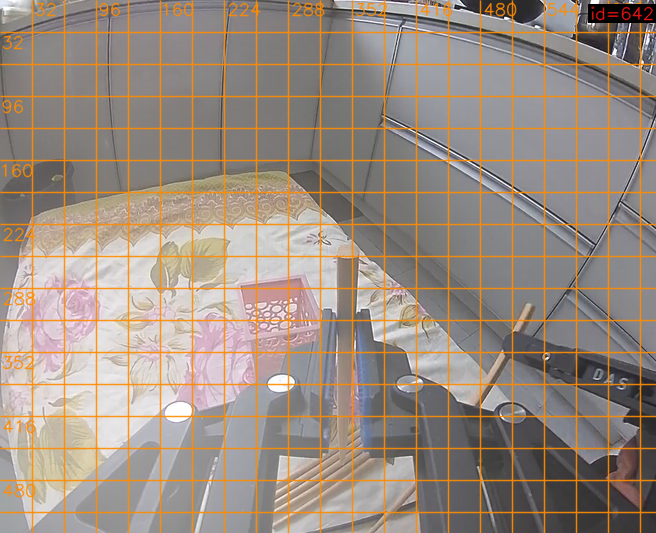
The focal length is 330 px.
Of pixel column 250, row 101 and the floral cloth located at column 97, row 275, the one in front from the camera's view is the floral cloth located at column 97, row 275.
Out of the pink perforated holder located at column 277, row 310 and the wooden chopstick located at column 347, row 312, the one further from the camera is the pink perforated holder.
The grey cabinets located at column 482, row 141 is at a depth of 0.69 m.
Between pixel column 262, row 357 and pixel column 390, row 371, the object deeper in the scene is pixel column 262, row 357.
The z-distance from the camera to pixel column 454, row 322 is 0.89 m.
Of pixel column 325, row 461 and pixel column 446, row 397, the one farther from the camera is pixel column 325, row 461.
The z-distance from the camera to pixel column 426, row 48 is 0.72 m.
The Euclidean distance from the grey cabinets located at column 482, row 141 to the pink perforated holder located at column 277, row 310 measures 0.63 m.
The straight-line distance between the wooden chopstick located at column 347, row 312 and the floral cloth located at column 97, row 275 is 0.48 m.
